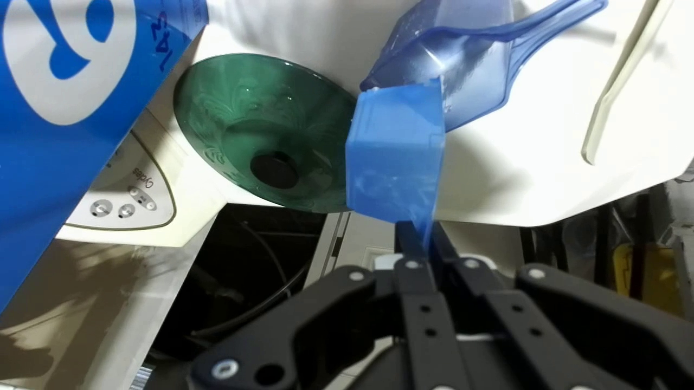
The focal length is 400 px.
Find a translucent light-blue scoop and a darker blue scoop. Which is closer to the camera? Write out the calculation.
Translucent light-blue scoop: at (392, 162), depth ≈ 15.7 cm
Darker blue scoop: at (477, 71), depth ≈ 22.1 cm
Comparison: 15.7 < 22.1
Answer: translucent light-blue scoop
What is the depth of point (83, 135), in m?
0.207
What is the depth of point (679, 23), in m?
0.261
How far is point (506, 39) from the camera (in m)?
0.199
